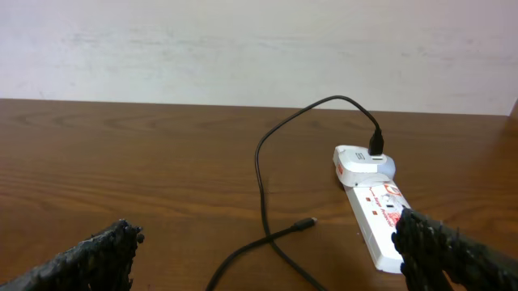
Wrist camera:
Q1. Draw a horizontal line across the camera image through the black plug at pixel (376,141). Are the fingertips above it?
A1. No.

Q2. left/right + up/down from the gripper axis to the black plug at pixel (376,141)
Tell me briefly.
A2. Move 152mm to the right and 65mm down.

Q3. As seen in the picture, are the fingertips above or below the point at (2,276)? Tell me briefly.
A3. The fingertips appear above the point at (2,276) in the picture.

